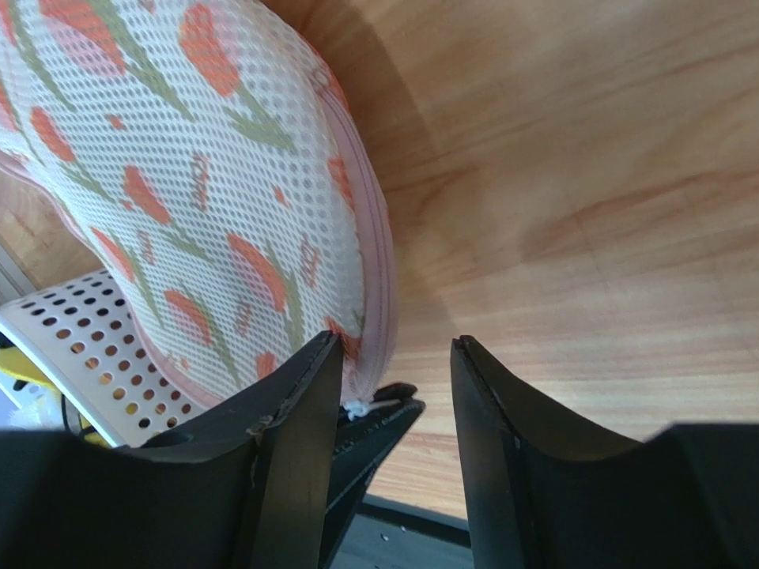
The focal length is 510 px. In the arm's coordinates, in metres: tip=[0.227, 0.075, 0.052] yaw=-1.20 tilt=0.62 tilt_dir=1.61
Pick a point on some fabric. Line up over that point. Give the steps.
Fabric: pixel (160, 105)
Spot straight below the gripper: (392, 341)
Gap right in the image ≈ -0.089 m
Gap up in the image ≈ 0.052 m
Image right, in the arm's axes = (cos(yaw), sin(yaw)) = (cos(-1.20), sin(-1.20)) = (0.362, -0.932)
Image up, in the arm's axes = (-sin(yaw), cos(yaw)) = (0.932, 0.362)
Move = gap right × image right + gap up × image up = -0.089 × (0.362, -0.932) + 0.052 × (0.932, 0.362) = (0.016, 0.102) m
Target = tip + move = (0.227, 0.075) + (0.016, 0.102) = (0.243, 0.177) m
Length of the move = √(0.016² + 0.102²) = 0.103 m
Lined up before the move (within 0.02 m)? 0.103 ≥ 0.02, so no
